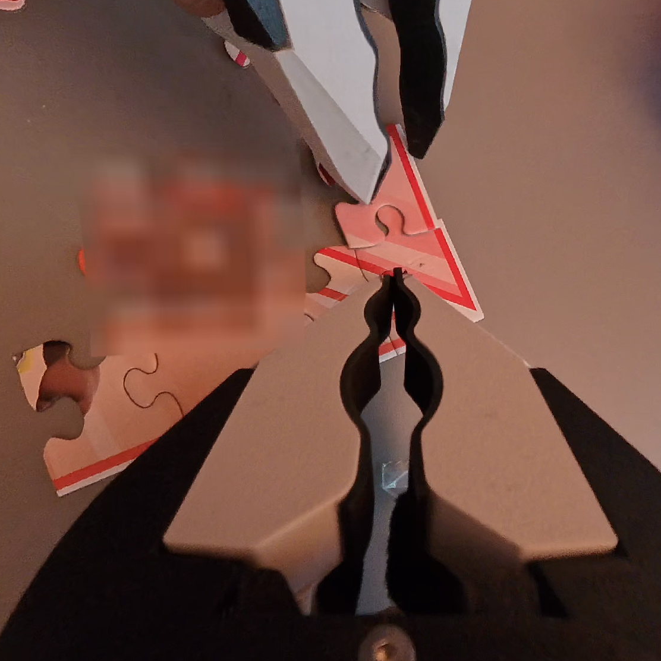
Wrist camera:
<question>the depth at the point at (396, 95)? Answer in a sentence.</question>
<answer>The distance from the camera to the point at (396, 95) is 169 mm.</answer>
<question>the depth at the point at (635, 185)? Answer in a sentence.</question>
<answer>The distance from the camera to the point at (635, 185) is 174 mm.</answer>
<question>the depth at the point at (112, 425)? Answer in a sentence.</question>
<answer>The distance from the camera to the point at (112, 425) is 140 mm.</answer>
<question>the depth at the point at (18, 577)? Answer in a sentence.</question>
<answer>The distance from the camera to the point at (18, 577) is 132 mm.</answer>
